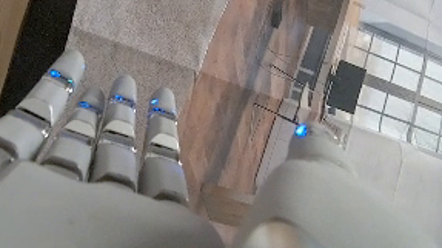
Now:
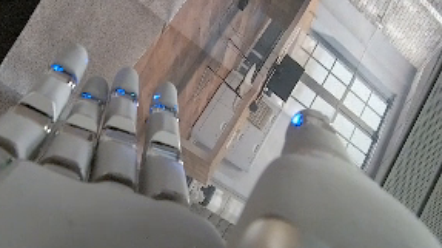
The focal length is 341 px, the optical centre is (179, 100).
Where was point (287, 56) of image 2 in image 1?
[342, 62]
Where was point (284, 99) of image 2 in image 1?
[351, 111]
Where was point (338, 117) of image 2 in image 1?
[419, 112]
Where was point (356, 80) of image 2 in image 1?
[429, 63]
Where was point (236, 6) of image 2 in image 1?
[269, 26]
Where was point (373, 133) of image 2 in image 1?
out of view
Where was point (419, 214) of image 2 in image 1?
out of view
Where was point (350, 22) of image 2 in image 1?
out of view
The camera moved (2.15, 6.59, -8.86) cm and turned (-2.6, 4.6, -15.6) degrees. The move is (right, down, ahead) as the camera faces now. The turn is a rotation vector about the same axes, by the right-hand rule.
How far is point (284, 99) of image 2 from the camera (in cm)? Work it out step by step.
In image 1: (351, 111)
Lens distortion: small
Corrected for the turn = (351, 111) rotated by (2.6, -4.6, 15.6) degrees = (311, 136)
Disparity in y = 136 - 99 = 37 px
Pixels from centre = 136 - 100 = 36 px
Depth = (focal length * move down - pixels from centre * move ahead) / disparity = (341 * 6.59 - 36 * (-8.86)) / 37 = (2247.19 - (-318.96)) / 37 = 2566.15 / 37 = 69.4 cm
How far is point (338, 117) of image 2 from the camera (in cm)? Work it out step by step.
In image 1: (419, 112)
Lens distortion: small
Corrected for the turn = (419, 112) rotated by (2.6, -4.6, 15.6) degrees = (370, 154)
Disparity in y = 154 - 117 = 37 px
Pixels from centre = 154 - 100 = 54 px
Depth = (focal length * move down - pixels from centre * move ahead) / disparity = (341 * 6.59 - 54 * (-8.86)) / 37 = (2247.19 - (-478.44)) / 37 = 2725.63 / 37 = 73.7 cm
